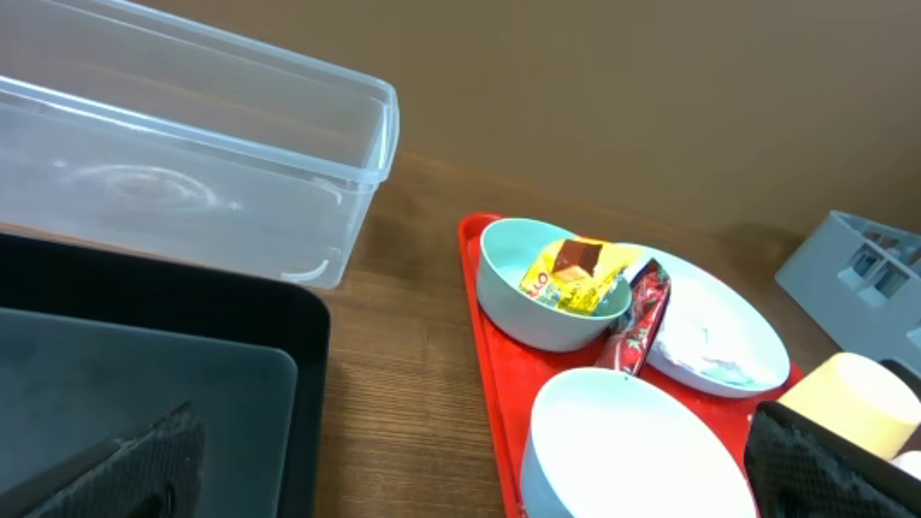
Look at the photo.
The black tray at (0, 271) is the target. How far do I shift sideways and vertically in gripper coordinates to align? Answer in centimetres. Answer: Left 23.7cm; down 6.5cm.
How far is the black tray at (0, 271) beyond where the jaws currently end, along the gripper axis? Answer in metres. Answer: 0.165m.
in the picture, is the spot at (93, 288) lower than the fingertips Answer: No.
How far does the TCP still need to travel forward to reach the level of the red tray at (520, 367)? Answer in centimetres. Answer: 22.9cm.
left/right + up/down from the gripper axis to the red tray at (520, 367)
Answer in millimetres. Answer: Right 27mm; down 176mm.
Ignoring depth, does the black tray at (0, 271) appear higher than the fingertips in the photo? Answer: Yes.
